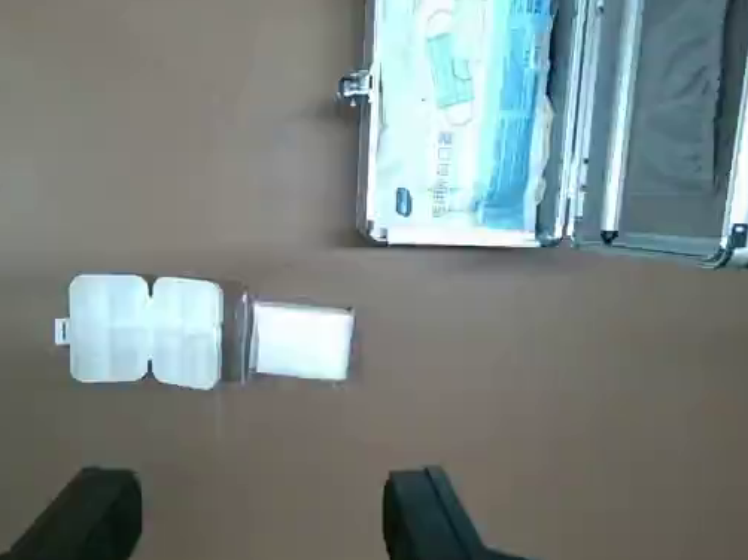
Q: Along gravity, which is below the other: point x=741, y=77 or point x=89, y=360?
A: point x=89, y=360
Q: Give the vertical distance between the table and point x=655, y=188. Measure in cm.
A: roughly 17.3 cm
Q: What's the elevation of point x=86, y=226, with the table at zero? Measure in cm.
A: roughly 0.0 cm
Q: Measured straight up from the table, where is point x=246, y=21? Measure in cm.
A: roughly 0.0 cm
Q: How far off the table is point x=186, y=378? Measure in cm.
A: roughly 1.8 cm
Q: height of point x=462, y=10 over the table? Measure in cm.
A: roughly 9.8 cm
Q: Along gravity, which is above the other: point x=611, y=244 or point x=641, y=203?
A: point x=641, y=203
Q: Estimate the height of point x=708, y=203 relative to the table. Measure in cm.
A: roughly 22.3 cm
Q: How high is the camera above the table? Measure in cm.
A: roughly 58.5 cm
